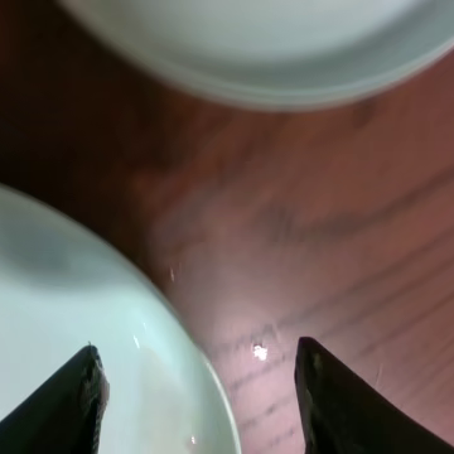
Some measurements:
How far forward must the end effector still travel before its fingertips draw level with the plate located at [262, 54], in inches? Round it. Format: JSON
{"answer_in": 3}

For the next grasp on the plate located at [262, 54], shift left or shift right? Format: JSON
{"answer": "right"}

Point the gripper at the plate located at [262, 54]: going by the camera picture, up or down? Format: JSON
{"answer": "up"}

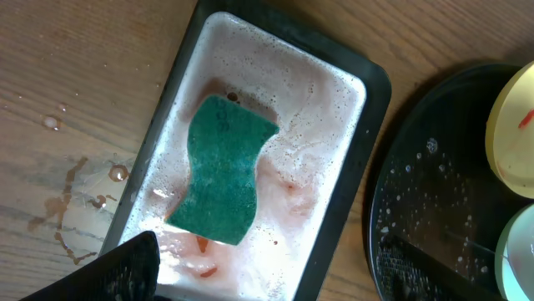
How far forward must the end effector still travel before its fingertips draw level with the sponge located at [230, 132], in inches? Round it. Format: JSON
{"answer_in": 6}

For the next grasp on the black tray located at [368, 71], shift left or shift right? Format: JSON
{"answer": "right"}

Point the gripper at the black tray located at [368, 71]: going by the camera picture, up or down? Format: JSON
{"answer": "up"}

